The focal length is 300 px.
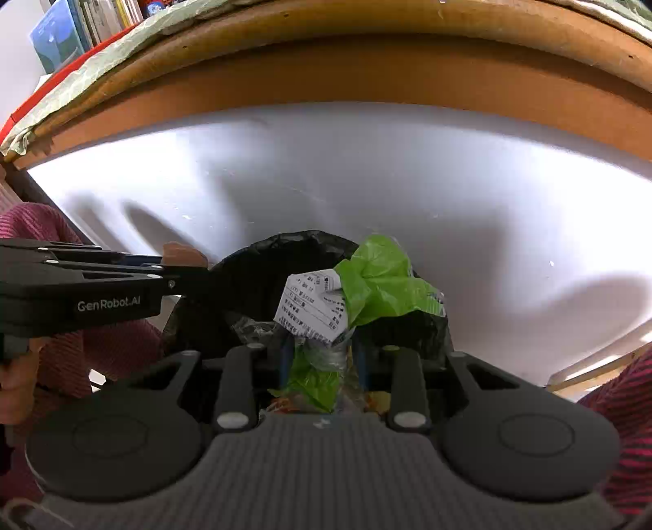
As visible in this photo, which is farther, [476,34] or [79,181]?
[79,181]

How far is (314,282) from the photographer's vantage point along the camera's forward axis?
0.427 feet

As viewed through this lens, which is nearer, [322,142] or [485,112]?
[485,112]

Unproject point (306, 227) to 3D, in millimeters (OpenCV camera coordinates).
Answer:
(-17, -34, 312)

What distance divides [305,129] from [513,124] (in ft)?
0.468

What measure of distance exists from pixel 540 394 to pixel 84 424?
0.104 metres

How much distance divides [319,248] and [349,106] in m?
0.160

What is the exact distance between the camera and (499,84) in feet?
0.342

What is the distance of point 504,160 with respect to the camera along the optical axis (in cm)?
16.7

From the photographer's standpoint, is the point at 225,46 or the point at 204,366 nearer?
the point at 204,366

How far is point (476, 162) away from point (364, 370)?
0.160 meters

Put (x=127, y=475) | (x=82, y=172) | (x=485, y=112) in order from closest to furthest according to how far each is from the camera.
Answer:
(x=127, y=475) → (x=485, y=112) → (x=82, y=172)

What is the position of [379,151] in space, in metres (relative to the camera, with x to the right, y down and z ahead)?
(0.040, -0.077, 0.202)

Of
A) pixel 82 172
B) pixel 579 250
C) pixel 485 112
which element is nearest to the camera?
pixel 485 112

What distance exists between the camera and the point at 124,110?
7.83 inches

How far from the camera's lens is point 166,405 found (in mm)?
56

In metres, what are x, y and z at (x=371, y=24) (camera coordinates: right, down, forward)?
(0.020, -0.097, 0.097)

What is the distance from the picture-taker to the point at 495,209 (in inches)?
8.03

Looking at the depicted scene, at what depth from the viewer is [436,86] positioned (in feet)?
0.393

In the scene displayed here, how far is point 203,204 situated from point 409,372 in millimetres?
325

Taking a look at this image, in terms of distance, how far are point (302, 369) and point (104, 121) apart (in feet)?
0.954

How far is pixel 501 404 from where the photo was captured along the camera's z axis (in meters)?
0.055

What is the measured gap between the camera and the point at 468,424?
51mm
